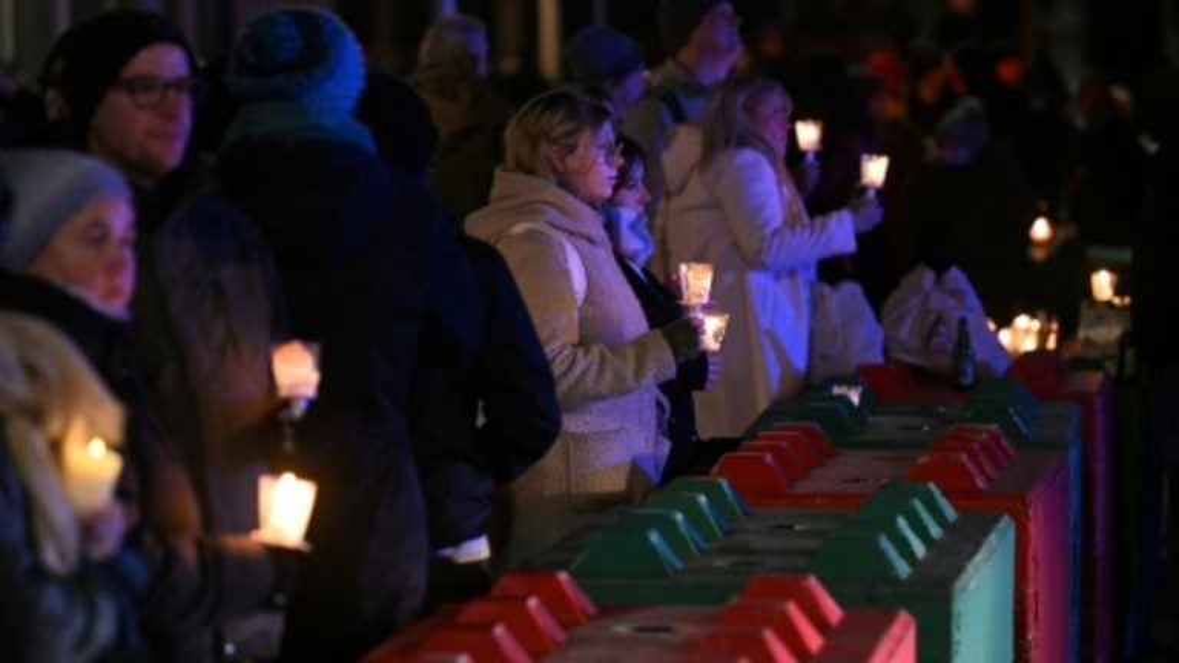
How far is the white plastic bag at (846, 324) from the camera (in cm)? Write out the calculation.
Opposite edges: (846, 280), (846, 375)
Actual size ≈ 37.6 cm
Size in the image = 375 - 280 = 95 px
Focal length ≈ 3370 px
Distance from the camera = focal length * actual size / size in the image = 3370 * 37.6 / 95 = 1333.8 cm
